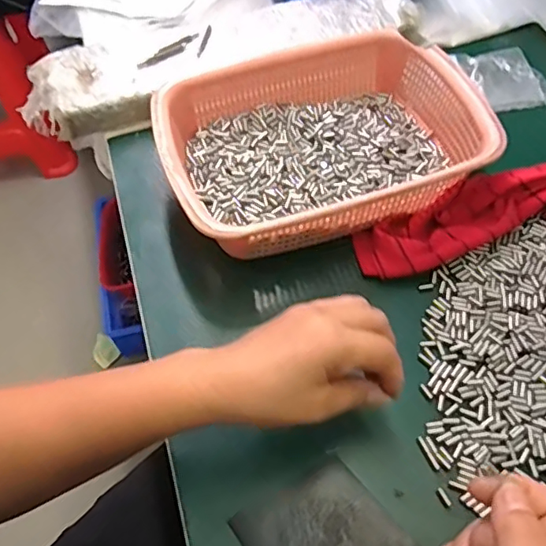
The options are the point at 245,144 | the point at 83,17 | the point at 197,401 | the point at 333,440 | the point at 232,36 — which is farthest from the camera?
the point at 83,17

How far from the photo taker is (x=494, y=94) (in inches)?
25.28

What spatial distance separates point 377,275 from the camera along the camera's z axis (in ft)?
1.638

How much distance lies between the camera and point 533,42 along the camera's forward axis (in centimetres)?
68.7

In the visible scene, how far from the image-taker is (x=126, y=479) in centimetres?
61.7

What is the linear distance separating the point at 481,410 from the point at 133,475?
0.387 metres

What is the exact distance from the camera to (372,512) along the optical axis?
389mm

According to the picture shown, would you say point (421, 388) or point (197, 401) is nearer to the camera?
point (197, 401)

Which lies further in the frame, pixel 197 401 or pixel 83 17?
pixel 83 17

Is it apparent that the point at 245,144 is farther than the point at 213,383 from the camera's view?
Yes

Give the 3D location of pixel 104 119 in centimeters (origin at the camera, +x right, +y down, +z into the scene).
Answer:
(-18.1, -16.5, 60.9)

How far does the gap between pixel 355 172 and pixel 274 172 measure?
0.079 m

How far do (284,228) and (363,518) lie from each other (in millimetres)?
229

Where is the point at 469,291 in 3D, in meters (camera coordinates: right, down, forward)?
(0.171, 0.016, 0.487)

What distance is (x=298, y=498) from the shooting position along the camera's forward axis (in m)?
0.394

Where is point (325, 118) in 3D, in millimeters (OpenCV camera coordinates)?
(55, -161, 589)

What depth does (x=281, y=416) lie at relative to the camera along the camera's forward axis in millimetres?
344

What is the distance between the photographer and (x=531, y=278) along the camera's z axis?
49.0 centimetres

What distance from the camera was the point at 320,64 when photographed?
0.601 metres

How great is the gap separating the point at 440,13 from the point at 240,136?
1.190 feet

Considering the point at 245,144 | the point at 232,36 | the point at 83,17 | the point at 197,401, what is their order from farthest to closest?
the point at 83,17 > the point at 232,36 > the point at 245,144 > the point at 197,401

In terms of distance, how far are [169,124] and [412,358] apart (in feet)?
0.999

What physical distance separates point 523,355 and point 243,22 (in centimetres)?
48.6
